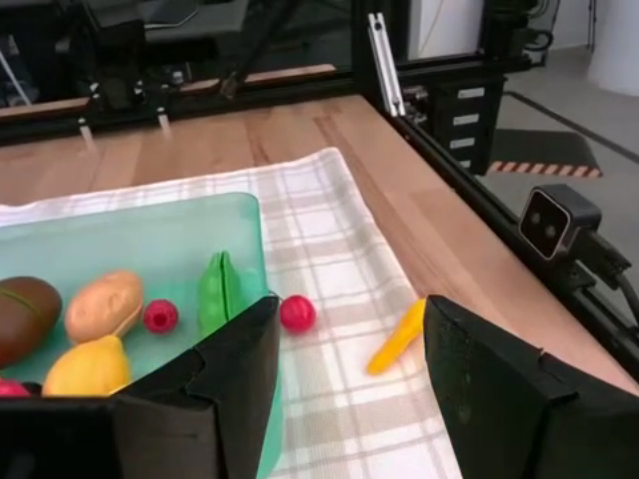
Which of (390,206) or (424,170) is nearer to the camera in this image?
(390,206)

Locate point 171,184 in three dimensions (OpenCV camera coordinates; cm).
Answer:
(-16.3, -6.1, 47.1)

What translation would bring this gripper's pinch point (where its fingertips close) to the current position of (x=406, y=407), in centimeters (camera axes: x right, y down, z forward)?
(4.0, 7.5, 13.3)

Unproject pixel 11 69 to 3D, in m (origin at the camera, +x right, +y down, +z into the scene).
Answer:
(-0.606, -0.333, 0.835)

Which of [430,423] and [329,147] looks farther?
[329,147]

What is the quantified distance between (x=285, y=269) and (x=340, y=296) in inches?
2.12

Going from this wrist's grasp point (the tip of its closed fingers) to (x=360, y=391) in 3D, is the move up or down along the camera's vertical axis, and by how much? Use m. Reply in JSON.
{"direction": "down", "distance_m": 0.070}

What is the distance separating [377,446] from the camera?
0.226 metres

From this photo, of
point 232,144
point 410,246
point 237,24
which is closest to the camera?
point 410,246

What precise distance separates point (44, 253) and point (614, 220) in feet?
6.822

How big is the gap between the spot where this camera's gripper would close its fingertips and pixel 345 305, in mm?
204

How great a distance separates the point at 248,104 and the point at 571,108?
9.316 feet

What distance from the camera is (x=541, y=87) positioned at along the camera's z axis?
3.142 metres

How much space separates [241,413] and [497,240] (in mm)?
342

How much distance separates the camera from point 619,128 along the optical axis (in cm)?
251.9

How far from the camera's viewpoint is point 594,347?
274 millimetres

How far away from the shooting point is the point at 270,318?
9.1 cm

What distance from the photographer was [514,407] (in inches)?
2.61

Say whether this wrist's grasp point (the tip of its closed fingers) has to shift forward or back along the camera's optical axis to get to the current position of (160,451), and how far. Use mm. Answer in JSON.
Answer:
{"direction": "back", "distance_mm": 66}

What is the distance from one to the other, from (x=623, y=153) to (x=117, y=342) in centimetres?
271.3

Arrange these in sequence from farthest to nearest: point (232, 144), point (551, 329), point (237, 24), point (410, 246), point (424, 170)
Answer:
point (237, 24) > point (232, 144) > point (424, 170) > point (410, 246) > point (551, 329)

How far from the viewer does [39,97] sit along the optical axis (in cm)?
87.8

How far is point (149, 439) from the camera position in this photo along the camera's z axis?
1.61 inches

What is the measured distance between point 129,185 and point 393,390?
0.377m

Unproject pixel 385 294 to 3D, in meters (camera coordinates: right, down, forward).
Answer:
(0.048, 0.040, 0.313)

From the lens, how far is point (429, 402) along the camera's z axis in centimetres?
24.4

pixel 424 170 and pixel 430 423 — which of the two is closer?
pixel 430 423
